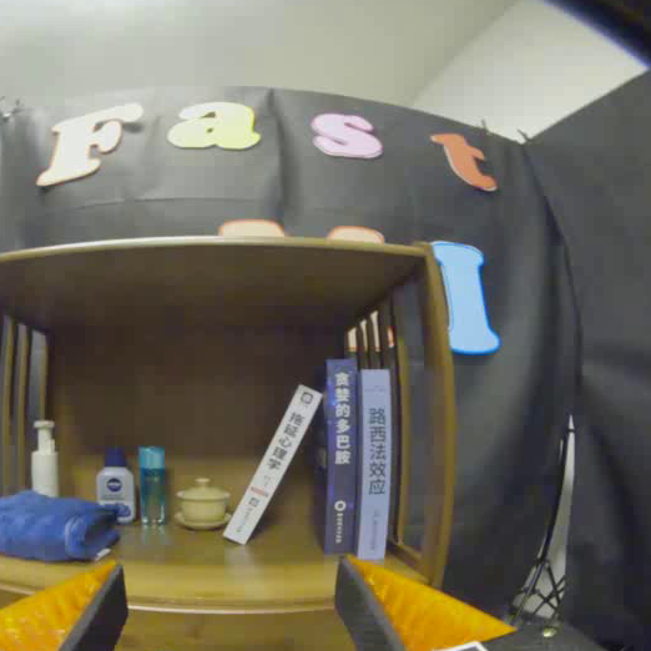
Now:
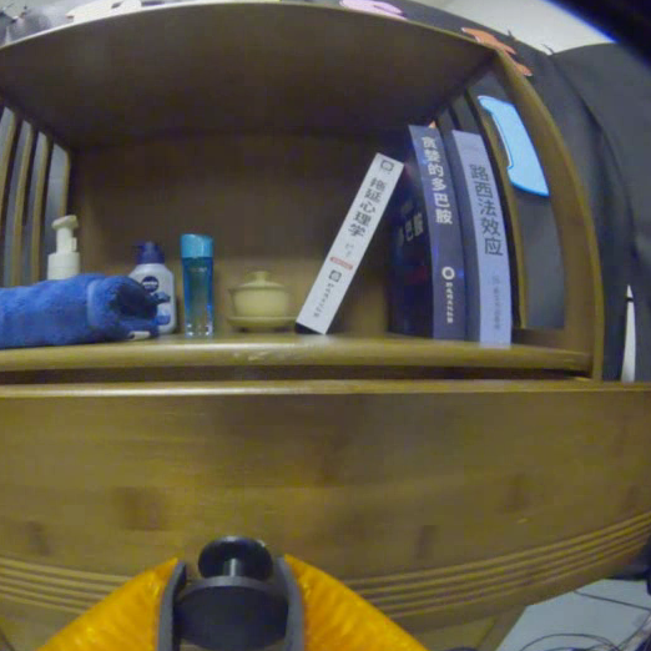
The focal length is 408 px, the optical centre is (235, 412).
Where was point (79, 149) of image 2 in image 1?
[54, 331]
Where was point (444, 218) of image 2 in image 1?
[343, 459]
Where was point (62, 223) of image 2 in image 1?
[42, 427]
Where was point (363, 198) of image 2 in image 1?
[282, 433]
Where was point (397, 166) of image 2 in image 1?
[315, 398]
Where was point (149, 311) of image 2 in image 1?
[111, 525]
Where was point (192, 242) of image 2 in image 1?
[148, 455]
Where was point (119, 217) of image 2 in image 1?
[88, 404]
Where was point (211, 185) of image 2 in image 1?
[167, 383]
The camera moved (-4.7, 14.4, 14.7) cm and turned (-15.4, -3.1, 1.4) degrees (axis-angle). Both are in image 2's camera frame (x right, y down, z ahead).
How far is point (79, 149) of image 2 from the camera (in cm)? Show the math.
Same point in image 1: (54, 331)
Lens distortion: too large to triangulate
Estimated depth ~ 48.0 cm
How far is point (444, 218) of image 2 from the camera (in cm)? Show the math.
Same point in image 1: (343, 459)
Lens distortion: too large to triangulate
Estimated depth ~ 30.8 cm
